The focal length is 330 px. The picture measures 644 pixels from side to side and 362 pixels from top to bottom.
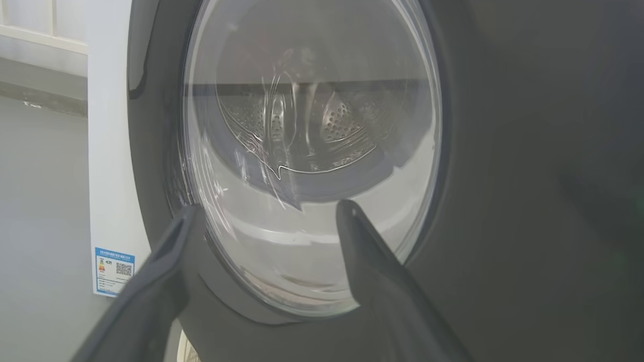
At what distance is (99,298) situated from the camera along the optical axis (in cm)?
57.3

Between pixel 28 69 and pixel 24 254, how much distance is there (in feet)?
2.943

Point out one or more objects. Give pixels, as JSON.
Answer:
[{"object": "washing machine door", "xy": [523, 119]}]

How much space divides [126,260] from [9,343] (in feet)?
0.697

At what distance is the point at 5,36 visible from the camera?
3.255ft

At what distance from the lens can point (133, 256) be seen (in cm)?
52.2

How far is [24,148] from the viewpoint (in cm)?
84.4

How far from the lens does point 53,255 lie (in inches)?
24.15

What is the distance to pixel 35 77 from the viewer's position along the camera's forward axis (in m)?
1.046

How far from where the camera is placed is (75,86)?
1080mm

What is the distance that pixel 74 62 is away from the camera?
3.518 feet

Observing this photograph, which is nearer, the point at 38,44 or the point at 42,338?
the point at 42,338

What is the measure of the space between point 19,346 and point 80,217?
1.045 ft

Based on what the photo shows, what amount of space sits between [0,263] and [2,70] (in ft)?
2.967

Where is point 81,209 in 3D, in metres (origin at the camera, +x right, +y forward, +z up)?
(-0.572, 0.733, -0.072)

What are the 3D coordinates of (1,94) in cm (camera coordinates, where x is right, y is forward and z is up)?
(-113.5, 100.1, 30.2)
